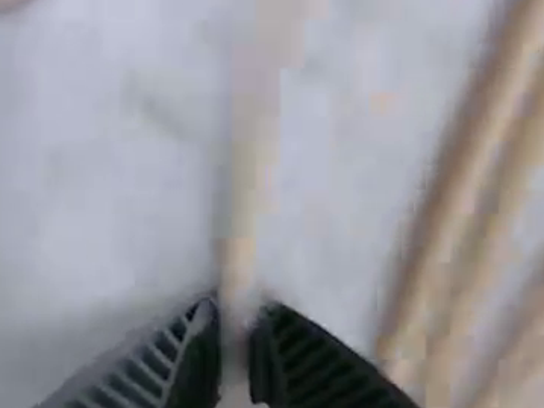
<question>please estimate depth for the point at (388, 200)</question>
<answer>About 115 mm.</answer>
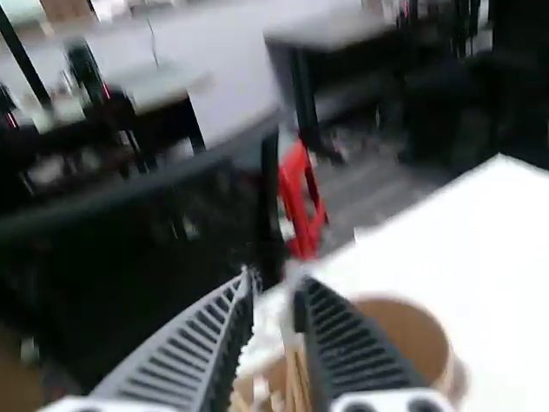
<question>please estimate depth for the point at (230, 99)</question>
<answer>About 2227 mm.</answer>
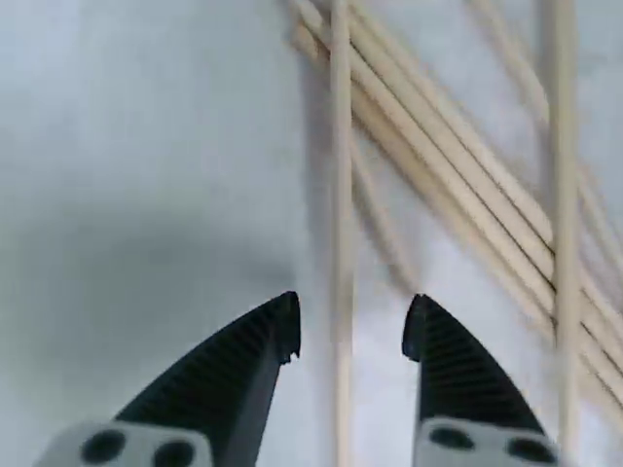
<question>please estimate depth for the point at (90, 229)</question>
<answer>About 135 mm.</answer>
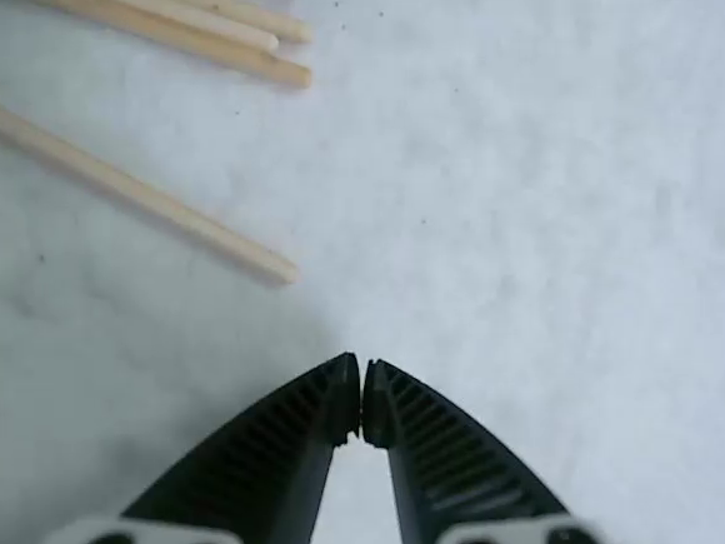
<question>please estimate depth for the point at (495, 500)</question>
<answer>About 86 mm.</answer>
